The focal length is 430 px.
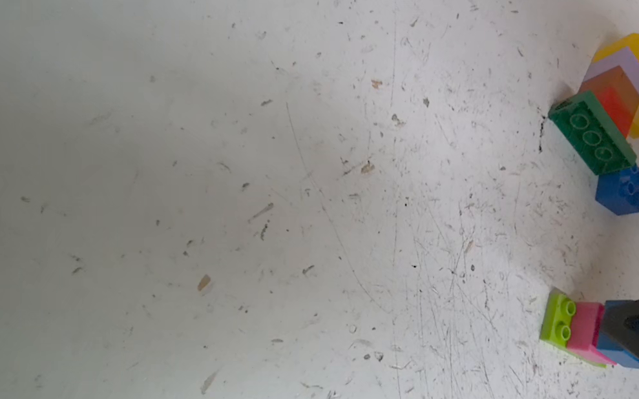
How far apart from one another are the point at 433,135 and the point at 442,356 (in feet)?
0.389

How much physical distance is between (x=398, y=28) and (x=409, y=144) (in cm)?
6.1

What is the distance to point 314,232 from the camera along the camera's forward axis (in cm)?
21.6

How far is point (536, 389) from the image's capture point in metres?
0.246

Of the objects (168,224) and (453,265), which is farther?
(453,265)

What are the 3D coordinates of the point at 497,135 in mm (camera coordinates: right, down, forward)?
(114, -39, 266)

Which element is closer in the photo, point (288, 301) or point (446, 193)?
point (288, 301)

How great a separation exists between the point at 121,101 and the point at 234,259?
70 millimetres

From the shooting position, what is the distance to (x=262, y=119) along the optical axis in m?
0.218

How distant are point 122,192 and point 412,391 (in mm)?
157

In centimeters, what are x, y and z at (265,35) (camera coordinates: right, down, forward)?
(-2.1, -6.9, 22.5)

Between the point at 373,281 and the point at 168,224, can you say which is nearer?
the point at 168,224

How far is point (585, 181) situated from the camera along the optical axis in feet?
0.949

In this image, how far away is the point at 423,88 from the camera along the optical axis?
25.1 centimetres

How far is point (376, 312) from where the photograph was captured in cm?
22.0

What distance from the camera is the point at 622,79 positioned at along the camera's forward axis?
0.273m

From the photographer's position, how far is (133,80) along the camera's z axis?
0.203 metres

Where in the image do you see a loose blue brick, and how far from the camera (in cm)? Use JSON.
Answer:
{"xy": [621, 189], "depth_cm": 27.5}
